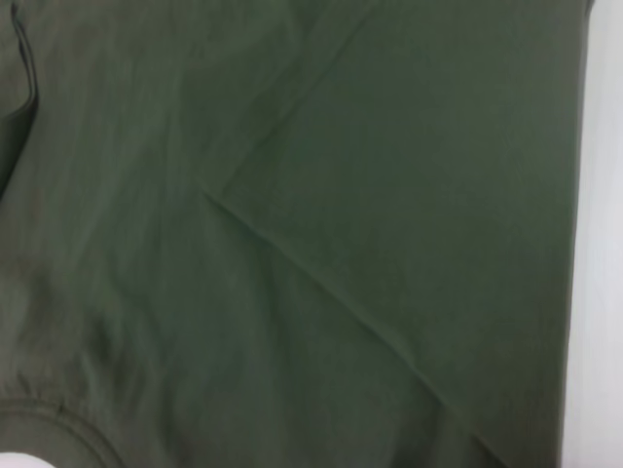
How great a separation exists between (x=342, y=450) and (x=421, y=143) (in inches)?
5.00

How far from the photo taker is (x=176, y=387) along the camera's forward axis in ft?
0.903

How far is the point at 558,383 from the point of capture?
198mm

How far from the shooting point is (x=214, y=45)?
328mm

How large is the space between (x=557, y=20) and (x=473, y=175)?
0.224 feet

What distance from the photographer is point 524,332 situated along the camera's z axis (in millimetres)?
207

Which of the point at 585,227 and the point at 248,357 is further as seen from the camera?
the point at 248,357

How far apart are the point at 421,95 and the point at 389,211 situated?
53mm

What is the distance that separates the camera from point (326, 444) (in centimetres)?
23.2

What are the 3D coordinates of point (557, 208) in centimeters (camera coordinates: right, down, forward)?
(8.6, -1.0, 21.3)

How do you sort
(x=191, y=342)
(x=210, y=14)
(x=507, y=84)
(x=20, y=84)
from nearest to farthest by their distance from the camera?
1. (x=507, y=84)
2. (x=191, y=342)
3. (x=210, y=14)
4. (x=20, y=84)

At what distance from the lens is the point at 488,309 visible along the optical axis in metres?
0.214

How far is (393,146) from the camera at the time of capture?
0.252 meters

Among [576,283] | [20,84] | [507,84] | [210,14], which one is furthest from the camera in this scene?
[20,84]

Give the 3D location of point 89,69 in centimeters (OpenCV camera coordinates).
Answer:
(-14.7, -10.7, 38.4)

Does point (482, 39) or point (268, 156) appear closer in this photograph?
point (482, 39)

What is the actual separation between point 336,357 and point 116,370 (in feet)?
0.404

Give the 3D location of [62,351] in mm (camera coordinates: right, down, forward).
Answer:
(-136, 62, 318)

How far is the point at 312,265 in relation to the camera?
25.4 cm

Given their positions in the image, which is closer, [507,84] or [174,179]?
[507,84]

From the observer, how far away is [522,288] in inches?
8.30

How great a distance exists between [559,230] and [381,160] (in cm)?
7.8

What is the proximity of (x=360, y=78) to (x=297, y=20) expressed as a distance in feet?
0.188
